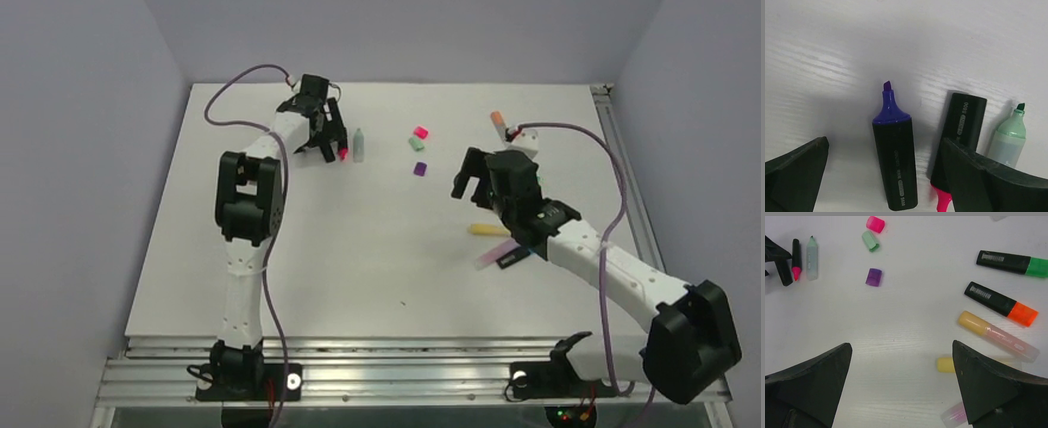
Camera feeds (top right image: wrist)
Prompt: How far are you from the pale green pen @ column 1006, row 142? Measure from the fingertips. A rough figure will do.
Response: 9 cm

